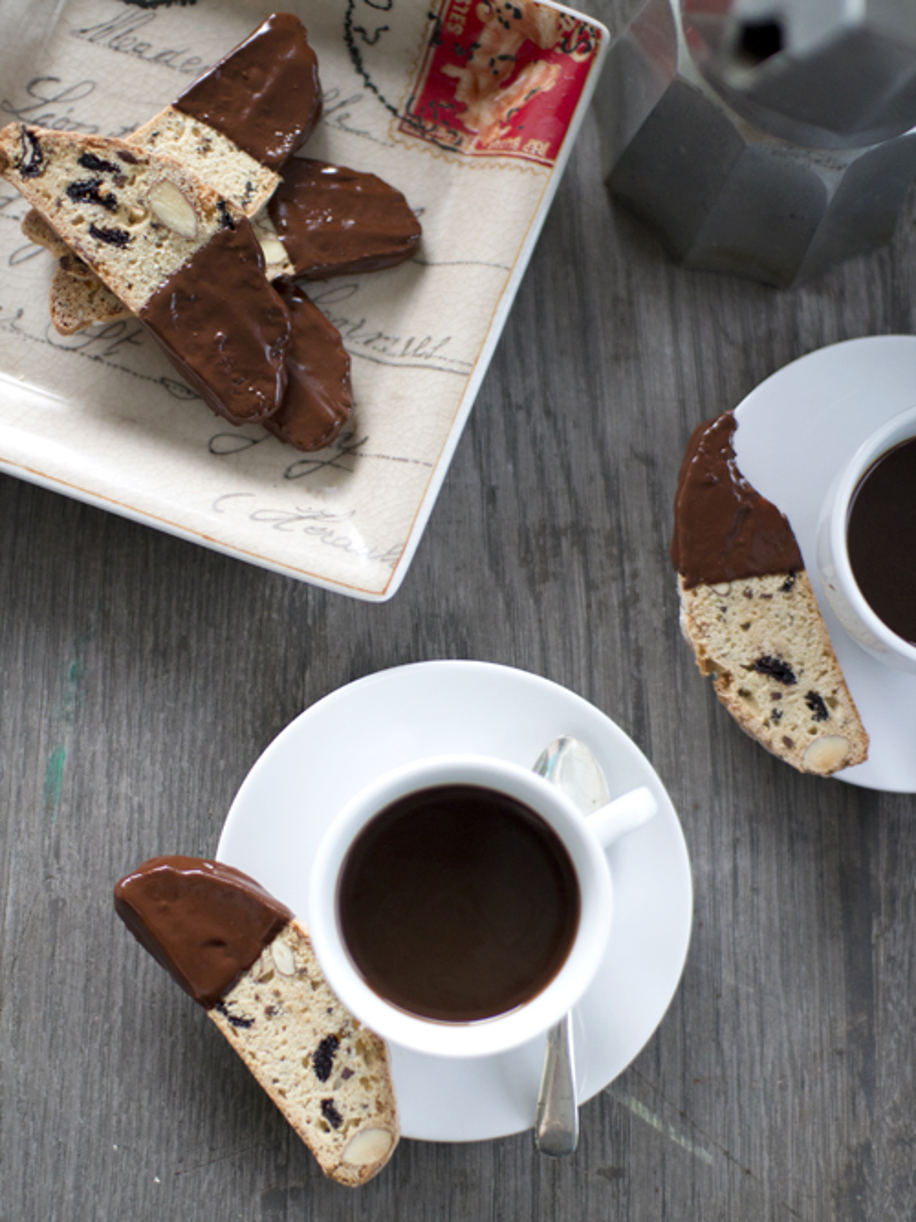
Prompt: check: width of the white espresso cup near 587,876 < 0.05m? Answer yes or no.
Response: No

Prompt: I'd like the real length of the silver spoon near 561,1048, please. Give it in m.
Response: 0.104

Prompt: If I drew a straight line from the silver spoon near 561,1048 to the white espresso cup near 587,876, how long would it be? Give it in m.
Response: 0.055

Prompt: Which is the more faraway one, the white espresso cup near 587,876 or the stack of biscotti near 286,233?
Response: stack of biscotti

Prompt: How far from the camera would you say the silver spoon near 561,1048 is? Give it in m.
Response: 0.300

